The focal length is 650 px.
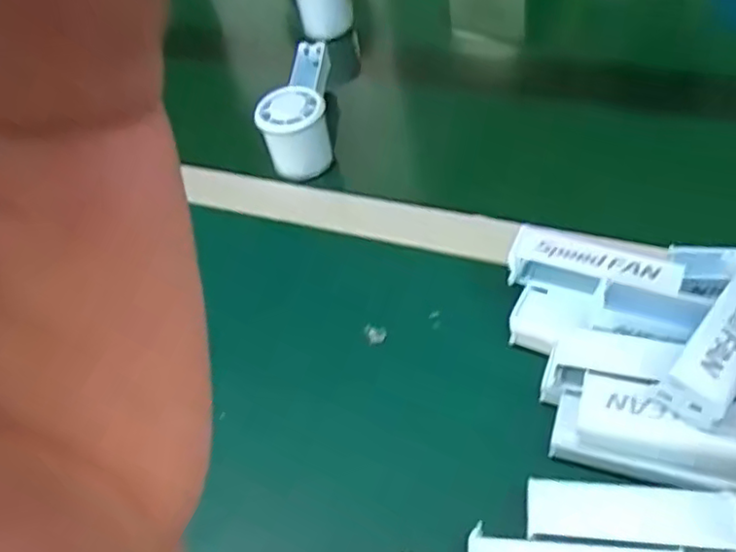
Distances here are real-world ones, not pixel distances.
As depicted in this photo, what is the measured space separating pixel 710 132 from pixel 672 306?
0.47m

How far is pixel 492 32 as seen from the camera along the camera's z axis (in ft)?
3.10

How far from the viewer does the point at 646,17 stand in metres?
1.14

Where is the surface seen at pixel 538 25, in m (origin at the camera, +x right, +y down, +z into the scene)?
(0.325, -0.478, 1.232)

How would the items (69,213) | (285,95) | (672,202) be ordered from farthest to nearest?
(672,202)
(285,95)
(69,213)

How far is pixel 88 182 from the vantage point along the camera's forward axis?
65 millimetres

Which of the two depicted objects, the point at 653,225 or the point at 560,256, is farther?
the point at 653,225

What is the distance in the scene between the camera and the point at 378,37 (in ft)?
6.73

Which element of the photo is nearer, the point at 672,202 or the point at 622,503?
the point at 622,503

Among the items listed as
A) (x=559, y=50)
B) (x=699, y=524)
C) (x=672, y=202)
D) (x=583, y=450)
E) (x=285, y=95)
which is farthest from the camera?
(x=559, y=50)

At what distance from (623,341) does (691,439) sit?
0.06 metres

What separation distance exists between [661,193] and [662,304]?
43.7 centimetres

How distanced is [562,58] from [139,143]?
4.252ft

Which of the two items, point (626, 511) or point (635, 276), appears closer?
point (626, 511)

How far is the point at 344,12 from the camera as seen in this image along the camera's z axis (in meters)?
0.71

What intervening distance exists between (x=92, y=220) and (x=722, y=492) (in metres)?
0.34

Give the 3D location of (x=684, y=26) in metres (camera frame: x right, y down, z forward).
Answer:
(0.548, -0.432, 1.104)

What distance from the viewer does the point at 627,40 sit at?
1173 mm

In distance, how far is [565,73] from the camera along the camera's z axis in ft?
4.11

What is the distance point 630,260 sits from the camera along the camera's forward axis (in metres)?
0.39

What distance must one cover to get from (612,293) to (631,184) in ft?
1.45

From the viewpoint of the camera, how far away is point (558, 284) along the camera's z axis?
1.370 feet

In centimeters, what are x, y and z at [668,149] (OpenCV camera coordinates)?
(34.8, -14.7, 74.0)
